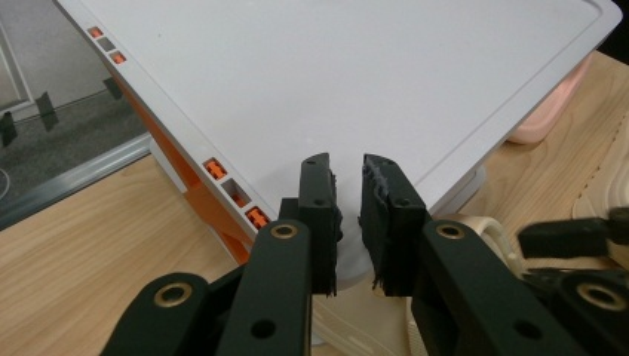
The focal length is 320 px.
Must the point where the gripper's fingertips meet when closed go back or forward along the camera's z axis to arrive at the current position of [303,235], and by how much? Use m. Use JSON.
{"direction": "back", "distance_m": 0.043}

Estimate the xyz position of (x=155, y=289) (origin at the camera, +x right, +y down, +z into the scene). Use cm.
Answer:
(-2.9, 2.1, 5.9)

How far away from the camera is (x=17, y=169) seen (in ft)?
3.542

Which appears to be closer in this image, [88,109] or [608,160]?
[608,160]

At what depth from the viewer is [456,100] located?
0.138 meters

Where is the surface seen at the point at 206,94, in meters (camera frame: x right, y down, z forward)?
(-0.043, -0.034, 0.129)

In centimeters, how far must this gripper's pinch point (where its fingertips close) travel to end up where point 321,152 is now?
1.8

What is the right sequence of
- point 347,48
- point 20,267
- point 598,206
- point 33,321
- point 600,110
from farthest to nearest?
point 600,110
point 598,206
point 20,267
point 33,321
point 347,48

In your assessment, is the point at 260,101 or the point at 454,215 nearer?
the point at 260,101

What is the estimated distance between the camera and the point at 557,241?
0.179m

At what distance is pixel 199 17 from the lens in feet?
0.537

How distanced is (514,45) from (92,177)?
1.234 metres

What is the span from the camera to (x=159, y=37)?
6.13 inches

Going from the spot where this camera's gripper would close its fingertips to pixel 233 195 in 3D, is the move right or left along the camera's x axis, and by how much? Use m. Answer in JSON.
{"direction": "left", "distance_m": 0.035}

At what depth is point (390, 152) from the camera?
0.383 feet

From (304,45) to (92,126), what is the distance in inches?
52.33

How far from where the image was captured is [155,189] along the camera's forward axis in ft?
1.014

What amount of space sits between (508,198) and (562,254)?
14.0 cm

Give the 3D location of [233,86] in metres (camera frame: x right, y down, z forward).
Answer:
(-0.034, -0.038, 0.133)

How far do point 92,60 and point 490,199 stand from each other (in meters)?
1.497

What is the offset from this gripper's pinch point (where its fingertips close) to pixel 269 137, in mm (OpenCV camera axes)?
(-26, -22, 3)

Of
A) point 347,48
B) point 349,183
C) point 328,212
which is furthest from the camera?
point 347,48

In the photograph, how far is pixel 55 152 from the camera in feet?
3.688

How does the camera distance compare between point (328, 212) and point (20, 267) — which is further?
point (20, 267)

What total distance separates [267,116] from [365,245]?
0.062 m

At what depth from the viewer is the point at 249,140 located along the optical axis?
11.4 centimetres

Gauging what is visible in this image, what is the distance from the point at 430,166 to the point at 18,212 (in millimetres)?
1306
